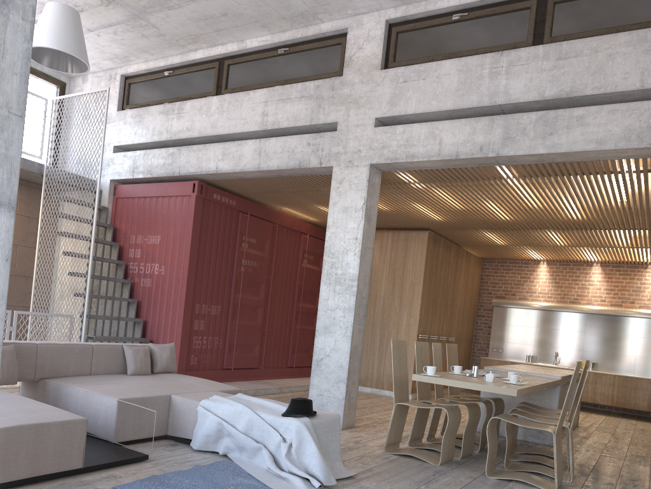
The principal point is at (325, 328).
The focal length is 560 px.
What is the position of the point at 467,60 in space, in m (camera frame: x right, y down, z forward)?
(1.58, -2.97, 6.19)

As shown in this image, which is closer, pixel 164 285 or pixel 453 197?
pixel 453 197

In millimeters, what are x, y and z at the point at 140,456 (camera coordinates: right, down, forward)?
(-1499, 1039, 4525)

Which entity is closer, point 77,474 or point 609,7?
point 77,474

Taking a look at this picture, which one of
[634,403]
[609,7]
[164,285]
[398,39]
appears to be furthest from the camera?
[634,403]

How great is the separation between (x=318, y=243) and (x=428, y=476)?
7132mm

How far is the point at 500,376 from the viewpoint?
6282 mm

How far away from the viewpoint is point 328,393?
6.92m

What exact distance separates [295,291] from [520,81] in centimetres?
601

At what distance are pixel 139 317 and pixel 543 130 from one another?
640 centimetres

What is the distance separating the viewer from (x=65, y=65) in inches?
168

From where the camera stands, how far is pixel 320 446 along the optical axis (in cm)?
477

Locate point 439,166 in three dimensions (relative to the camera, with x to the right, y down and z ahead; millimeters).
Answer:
(1344, -1907, 6567)

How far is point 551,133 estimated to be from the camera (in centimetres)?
570

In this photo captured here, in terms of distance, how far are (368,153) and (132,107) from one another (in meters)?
4.64

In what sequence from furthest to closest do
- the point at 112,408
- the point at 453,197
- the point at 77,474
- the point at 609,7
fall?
1. the point at 453,197
2. the point at 609,7
3. the point at 112,408
4. the point at 77,474

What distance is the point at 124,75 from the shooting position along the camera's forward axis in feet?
30.4

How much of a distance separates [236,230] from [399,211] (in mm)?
2751

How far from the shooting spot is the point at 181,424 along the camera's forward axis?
528cm

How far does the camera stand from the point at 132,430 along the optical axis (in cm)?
502

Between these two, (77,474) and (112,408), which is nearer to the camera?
(77,474)

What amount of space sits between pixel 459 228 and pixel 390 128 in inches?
162

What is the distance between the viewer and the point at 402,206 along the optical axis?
8940 mm
